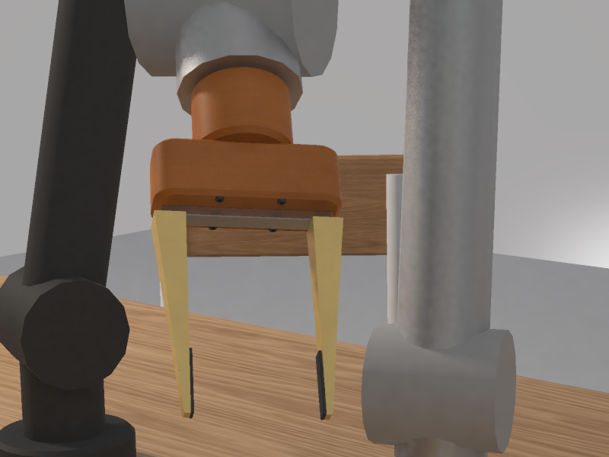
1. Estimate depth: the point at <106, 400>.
1.65 m.
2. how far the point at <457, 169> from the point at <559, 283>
4.55 m.
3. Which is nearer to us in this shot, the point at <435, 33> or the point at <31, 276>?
The point at <435, 33>.
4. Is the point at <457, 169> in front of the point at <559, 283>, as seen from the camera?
Yes.
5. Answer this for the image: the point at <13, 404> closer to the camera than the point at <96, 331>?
No.
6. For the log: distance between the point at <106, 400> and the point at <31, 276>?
0.31 m.
